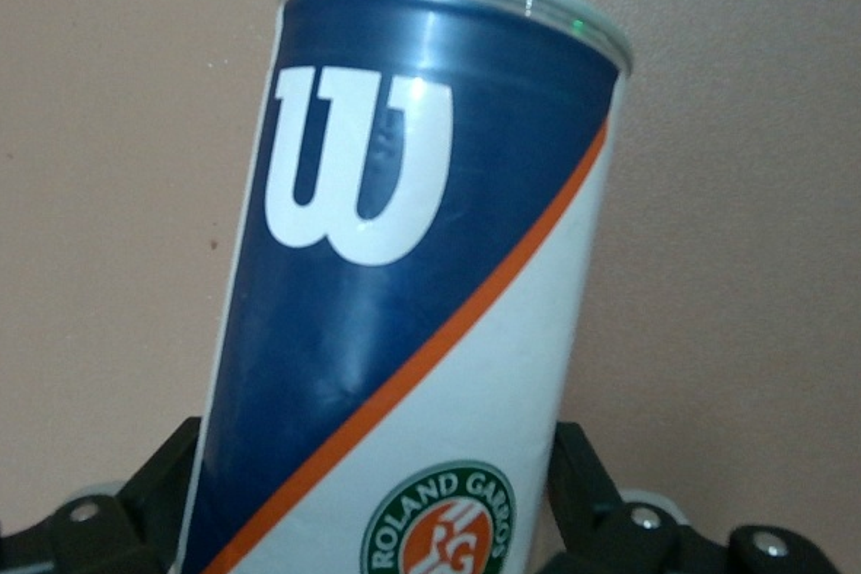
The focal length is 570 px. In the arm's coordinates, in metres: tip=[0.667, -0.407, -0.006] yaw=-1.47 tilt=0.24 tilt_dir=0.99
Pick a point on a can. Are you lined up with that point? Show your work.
Can: at (408, 308)
Where the gripper would land: (384, 454)
Offset right in the image ≈ 0.024 m
Offset up in the image ≈ 0.047 m
Image right, in the arm's axes = (cos(yaw), sin(yaw)) = (cos(-1.47), sin(-1.47)) = (0.101, -0.995)
Image up, in the arm's axes = (-sin(yaw), cos(yaw)) = (0.995, 0.101)
Move = offset right · image right + offset up · image up = 0.024 · (0.101, -0.995) + 0.047 · (0.995, 0.101) = (0.049, -0.019) m
Target = tip + move = (0.667, -0.407) + (0.049, -0.019) = (0.716, -0.426) m
Length of the move = √(0.049² + (-0.019)²) = 0.053 m
Lined up (within 0.02 m)? 0.053 ≥ 0.02, so no
